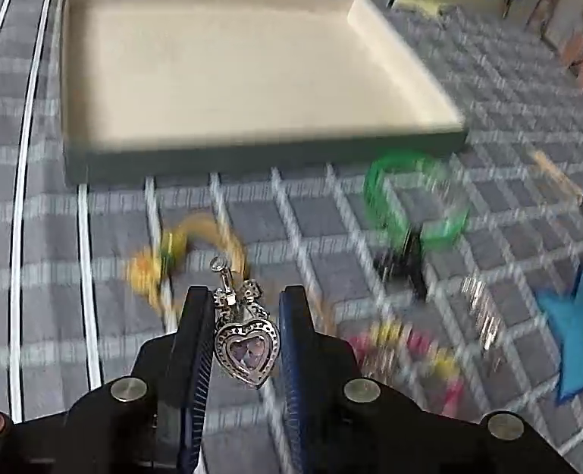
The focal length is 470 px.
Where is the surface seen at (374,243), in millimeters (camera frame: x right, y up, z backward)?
(51, -5, -285)

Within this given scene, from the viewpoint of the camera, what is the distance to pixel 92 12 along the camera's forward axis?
34.0 centimetres

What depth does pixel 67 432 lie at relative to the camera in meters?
0.063

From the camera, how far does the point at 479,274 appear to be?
29.6 centimetres

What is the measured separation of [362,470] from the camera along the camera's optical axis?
67 millimetres

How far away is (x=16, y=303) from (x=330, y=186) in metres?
0.201

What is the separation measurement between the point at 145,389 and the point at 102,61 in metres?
0.300

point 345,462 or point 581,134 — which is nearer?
point 345,462

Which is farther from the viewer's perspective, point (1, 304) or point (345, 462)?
point (1, 304)

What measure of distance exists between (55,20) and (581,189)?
0.509 m

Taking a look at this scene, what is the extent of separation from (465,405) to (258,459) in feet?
0.390

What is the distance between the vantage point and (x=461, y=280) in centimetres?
28.8

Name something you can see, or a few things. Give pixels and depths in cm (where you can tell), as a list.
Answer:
- silver heart pendant (245, 349): 12.5 cm
- green bracelet (414, 201)
- empty tray (243, 72): 34.2 cm

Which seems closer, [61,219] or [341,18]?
[61,219]

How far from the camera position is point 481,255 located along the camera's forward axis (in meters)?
0.306

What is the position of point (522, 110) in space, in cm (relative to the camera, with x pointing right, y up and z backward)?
(25.4, 12.9, -45.0)

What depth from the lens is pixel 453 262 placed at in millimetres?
294

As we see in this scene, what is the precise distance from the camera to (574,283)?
31.9 centimetres
